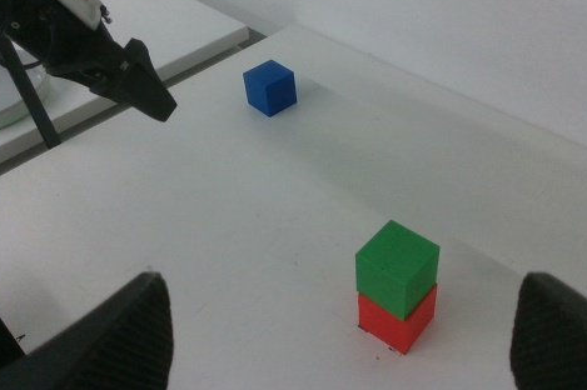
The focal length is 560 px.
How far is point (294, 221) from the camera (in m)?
0.634
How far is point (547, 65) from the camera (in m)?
0.663
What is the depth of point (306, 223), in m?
0.632
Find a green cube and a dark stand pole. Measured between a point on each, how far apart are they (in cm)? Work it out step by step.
Green cube: pixel (399, 255), depth ≈ 45.6 cm
Dark stand pole: pixel (45, 128), depth ≈ 73.3 cm
Gap across the image ≈ 42.8 cm
Depth gap = 73.3 - 45.6 = 27.7 cm
Straight-line distance = √(gap across the image² + depth gap²) = √(42.8² + 27.7²) = 51.0 cm
